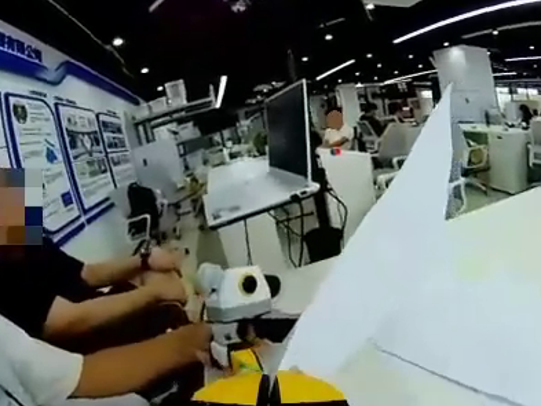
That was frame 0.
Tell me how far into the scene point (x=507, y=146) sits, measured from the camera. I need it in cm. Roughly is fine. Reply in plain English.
I'd say 251 centimetres.
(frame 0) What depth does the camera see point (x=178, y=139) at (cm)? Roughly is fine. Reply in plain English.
Around 468 centimetres.
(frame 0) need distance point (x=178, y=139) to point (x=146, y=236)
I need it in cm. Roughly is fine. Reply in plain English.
~254 centimetres
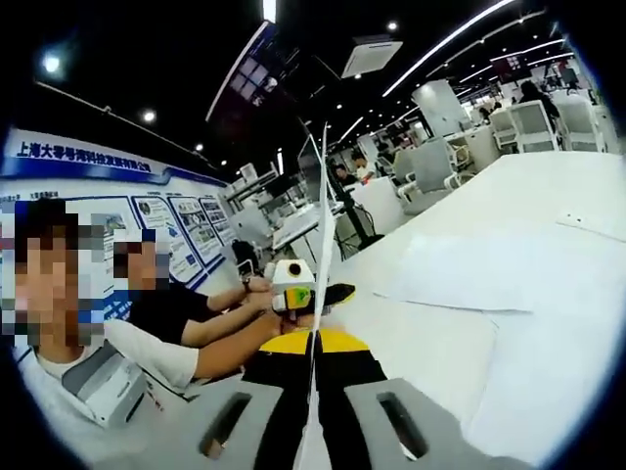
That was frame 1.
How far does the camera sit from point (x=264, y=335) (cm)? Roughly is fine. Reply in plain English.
Its depth is about 38 centimetres.
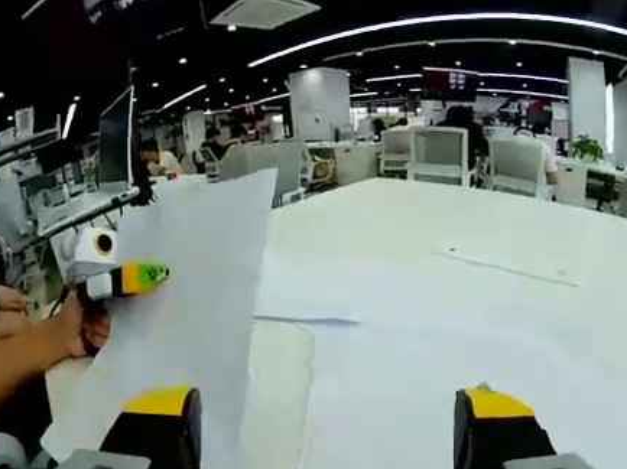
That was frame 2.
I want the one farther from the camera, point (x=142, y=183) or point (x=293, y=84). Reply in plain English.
Farther: point (x=293, y=84)
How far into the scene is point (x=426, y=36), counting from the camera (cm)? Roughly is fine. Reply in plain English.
Somewhere near 428 centimetres.
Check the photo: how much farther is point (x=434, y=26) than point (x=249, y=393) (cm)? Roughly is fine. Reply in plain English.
Just about 361 centimetres.
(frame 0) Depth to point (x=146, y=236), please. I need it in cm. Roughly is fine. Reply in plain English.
Estimated at 260 centimetres.
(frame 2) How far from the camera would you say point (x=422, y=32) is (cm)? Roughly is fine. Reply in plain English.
About 416 centimetres.
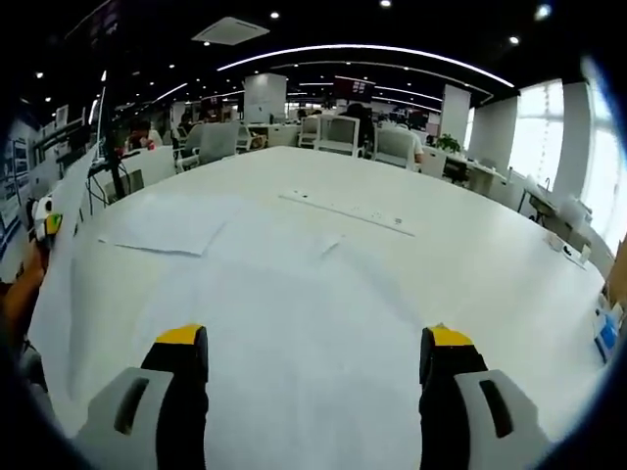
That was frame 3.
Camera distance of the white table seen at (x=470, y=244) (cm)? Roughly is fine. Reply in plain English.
The camera is 32 centimetres from the white table seen at (x=470, y=244).
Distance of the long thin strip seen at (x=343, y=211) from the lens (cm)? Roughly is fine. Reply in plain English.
The depth is 39 centimetres.
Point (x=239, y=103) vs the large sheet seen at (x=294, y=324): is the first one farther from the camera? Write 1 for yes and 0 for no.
1
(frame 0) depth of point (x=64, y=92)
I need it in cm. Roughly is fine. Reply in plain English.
Its depth is about 212 centimetres.
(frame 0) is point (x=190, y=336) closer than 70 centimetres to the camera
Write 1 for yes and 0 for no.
1
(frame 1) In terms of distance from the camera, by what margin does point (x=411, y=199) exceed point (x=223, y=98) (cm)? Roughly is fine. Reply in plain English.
Around 131 centimetres deeper.
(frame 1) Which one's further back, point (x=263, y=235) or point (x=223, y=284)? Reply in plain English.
Point (x=263, y=235) is farther.
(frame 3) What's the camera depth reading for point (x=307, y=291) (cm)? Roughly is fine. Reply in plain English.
Somewhere near 22 centimetres.
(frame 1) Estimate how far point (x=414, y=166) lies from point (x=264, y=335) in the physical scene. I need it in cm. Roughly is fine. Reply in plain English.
215 centimetres or so.
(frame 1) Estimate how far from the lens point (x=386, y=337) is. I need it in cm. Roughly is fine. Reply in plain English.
Roughly 26 centimetres from the viewpoint.
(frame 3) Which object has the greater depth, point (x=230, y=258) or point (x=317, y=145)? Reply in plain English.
Looks like point (x=317, y=145).
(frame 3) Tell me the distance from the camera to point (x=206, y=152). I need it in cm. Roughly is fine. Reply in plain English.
It's about 179 centimetres away.
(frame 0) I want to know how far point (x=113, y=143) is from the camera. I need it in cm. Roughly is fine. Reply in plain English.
It's 336 centimetres away.
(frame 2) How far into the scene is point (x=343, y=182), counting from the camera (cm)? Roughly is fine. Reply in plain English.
Around 385 centimetres.
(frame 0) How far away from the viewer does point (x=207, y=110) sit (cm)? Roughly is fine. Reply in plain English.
I'd say 466 centimetres.
